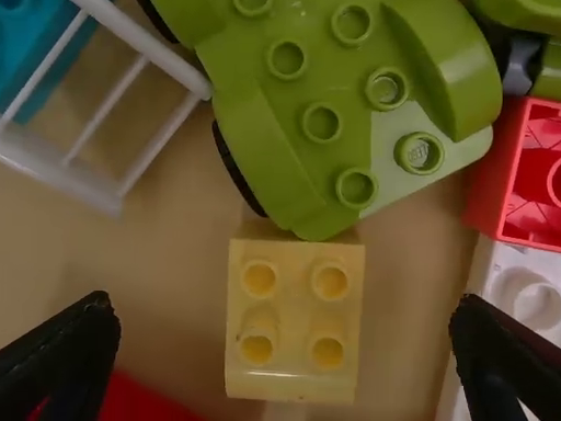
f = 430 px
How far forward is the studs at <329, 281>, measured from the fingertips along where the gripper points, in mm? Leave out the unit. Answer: 10
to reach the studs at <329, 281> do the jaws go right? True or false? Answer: True
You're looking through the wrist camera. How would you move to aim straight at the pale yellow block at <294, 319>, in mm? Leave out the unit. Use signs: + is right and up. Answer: (+3, -7)
